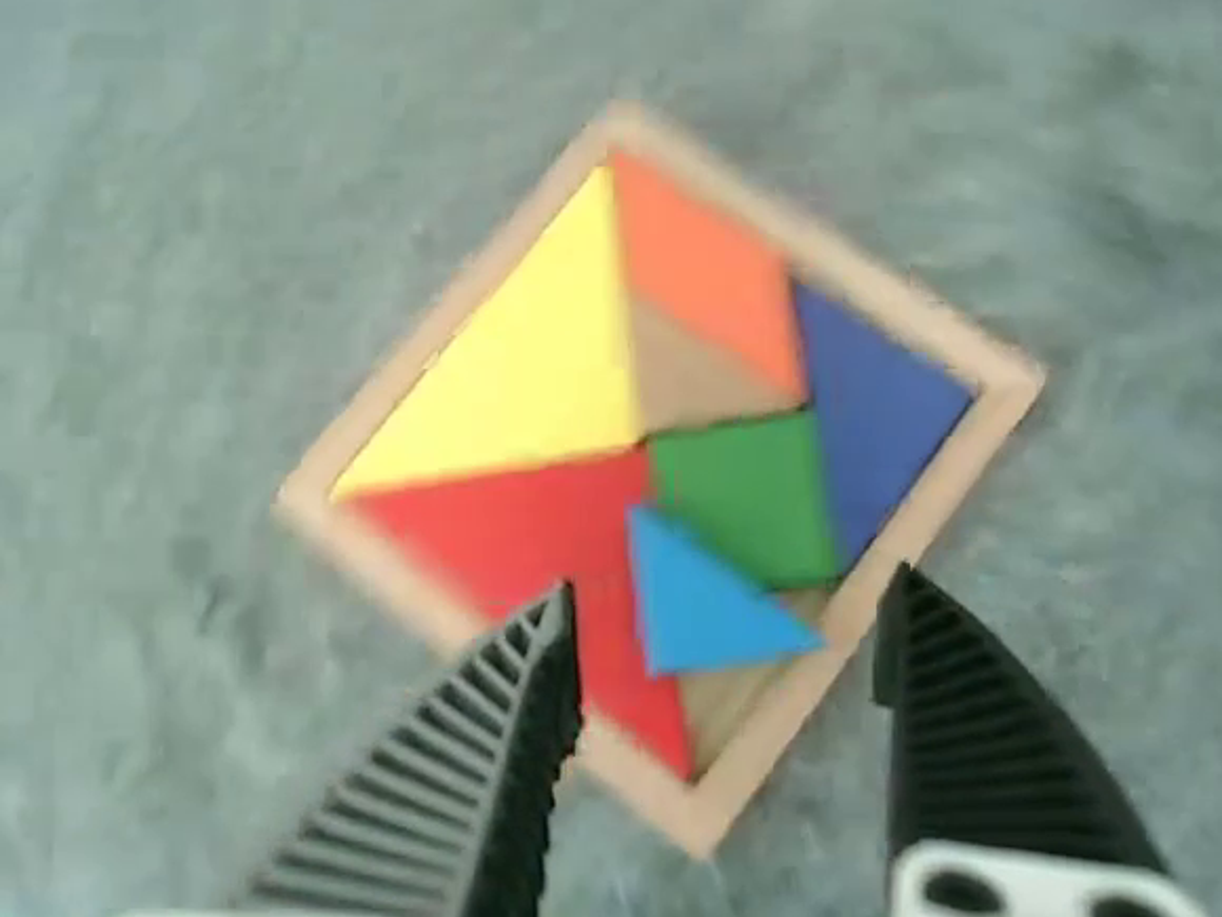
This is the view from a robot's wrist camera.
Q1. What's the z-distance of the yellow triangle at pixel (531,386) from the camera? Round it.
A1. 0.21 m

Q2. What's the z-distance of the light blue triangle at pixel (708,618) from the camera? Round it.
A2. 0.19 m

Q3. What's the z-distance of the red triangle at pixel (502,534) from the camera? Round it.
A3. 0.20 m

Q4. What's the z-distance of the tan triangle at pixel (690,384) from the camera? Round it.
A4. 0.21 m

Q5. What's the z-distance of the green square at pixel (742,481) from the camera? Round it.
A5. 0.20 m

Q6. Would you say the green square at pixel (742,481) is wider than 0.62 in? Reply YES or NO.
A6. YES

